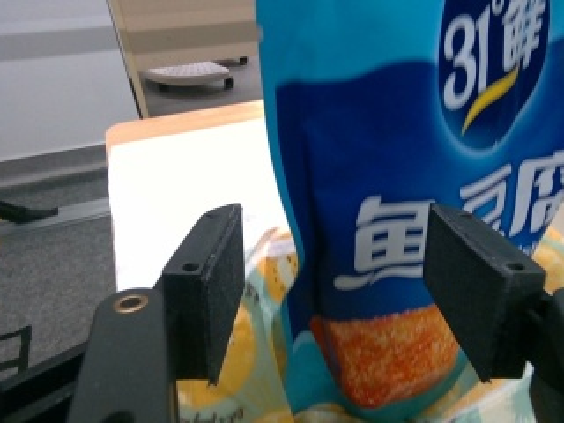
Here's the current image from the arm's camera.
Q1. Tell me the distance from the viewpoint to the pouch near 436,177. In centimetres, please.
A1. Approximately 13.8 centimetres

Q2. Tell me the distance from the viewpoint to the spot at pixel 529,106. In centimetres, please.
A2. Approximately 14.2 centimetres

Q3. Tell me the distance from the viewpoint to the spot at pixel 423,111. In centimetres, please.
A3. Approximately 12.3 centimetres

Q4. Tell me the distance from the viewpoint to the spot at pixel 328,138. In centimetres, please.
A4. Approximately 11.9 centimetres

